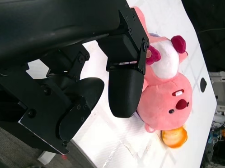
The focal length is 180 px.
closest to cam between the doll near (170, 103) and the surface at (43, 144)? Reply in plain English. The surface at (43, 144) is closer.
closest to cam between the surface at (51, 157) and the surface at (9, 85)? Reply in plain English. The surface at (9, 85) is closer.
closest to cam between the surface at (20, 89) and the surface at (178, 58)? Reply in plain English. The surface at (20, 89) is closer.
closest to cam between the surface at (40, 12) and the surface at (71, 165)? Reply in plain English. The surface at (40, 12) is closer.
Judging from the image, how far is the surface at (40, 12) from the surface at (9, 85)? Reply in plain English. Somewhere around 3.2 centimetres.
